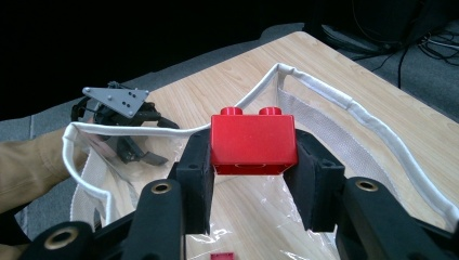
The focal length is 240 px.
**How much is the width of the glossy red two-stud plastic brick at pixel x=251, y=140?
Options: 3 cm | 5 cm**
3 cm

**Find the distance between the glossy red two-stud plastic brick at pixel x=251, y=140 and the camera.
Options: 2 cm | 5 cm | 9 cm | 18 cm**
9 cm

